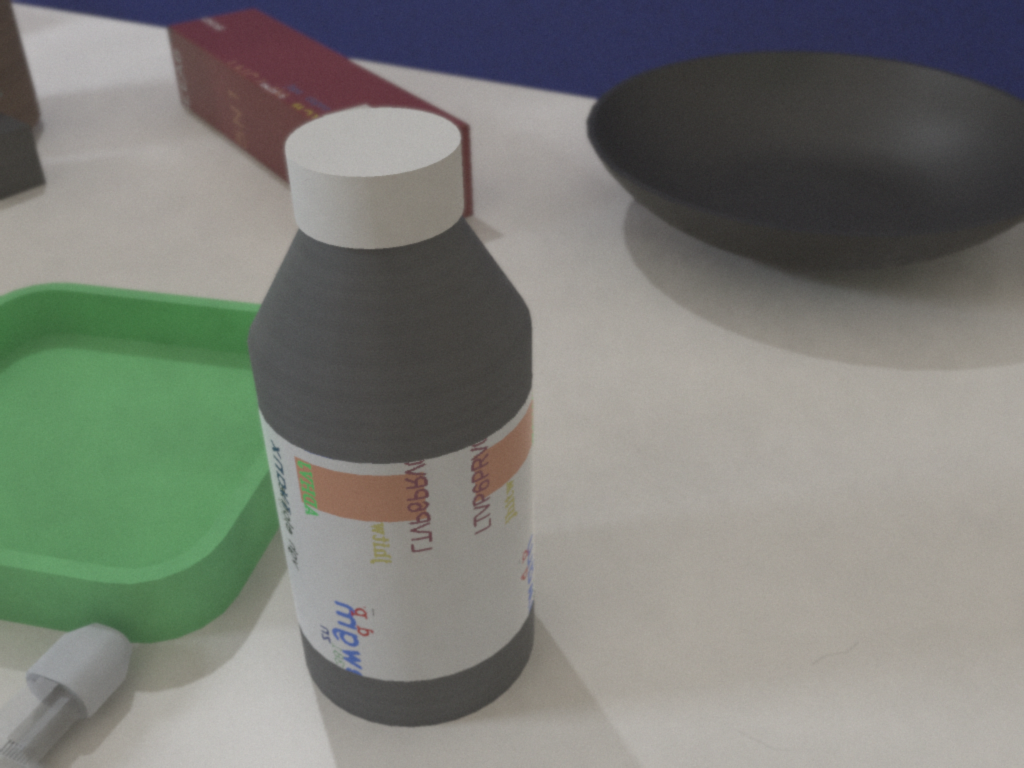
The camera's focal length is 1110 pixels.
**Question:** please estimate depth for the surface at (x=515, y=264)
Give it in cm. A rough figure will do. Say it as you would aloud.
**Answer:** Forty centimetres.

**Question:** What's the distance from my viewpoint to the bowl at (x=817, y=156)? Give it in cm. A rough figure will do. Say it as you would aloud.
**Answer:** Forty-seven centimetres.

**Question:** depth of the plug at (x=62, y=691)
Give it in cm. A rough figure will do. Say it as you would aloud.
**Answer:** Twenty-four centimetres.

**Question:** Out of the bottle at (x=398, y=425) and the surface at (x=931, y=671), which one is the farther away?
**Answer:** The surface at (x=931, y=671).

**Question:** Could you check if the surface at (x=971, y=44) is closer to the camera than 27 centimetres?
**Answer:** No.

